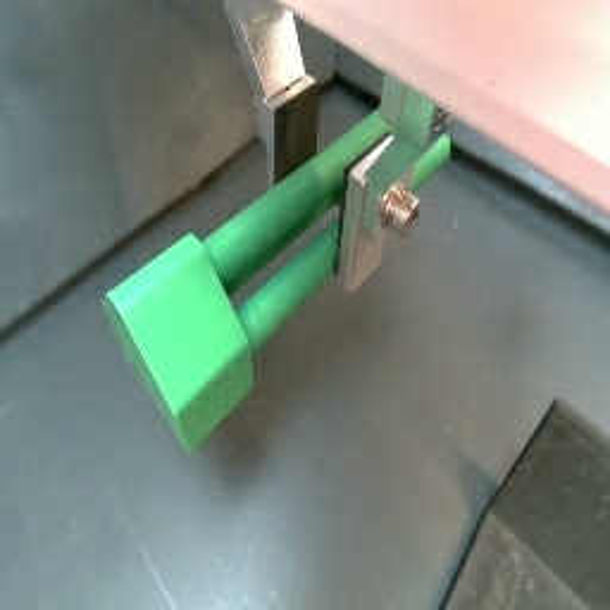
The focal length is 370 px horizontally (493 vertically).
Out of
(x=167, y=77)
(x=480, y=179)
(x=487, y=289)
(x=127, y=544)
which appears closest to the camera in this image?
(x=127, y=544)

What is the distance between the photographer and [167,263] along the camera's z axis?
94 mm

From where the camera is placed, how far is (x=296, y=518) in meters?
0.15

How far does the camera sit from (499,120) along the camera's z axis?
0.178ft

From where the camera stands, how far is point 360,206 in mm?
110

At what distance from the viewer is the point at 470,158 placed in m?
0.25

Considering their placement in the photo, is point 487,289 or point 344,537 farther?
point 487,289

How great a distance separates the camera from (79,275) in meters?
0.21

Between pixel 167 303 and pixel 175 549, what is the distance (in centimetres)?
9.2

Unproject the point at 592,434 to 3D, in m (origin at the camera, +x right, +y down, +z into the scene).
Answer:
(0.101, 0.033, 0.127)

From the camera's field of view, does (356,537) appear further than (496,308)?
No

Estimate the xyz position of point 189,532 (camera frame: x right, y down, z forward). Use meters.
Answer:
(-0.043, 0.068, 0.149)

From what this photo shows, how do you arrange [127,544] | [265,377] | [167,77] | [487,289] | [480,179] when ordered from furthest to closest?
[480,179] > [167,77] > [487,289] > [265,377] > [127,544]

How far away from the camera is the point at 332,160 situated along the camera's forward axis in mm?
130

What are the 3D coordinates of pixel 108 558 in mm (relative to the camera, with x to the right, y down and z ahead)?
(-74, 74, 145)

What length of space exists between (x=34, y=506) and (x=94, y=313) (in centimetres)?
7.5

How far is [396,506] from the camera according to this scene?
0.499ft

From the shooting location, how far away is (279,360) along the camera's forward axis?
0.606ft

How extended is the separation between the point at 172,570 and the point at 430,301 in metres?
0.15

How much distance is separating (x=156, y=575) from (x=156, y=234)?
0.467ft

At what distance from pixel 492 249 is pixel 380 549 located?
14.6 centimetres

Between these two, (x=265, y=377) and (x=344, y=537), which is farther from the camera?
(x=265, y=377)

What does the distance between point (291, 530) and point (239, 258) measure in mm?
88
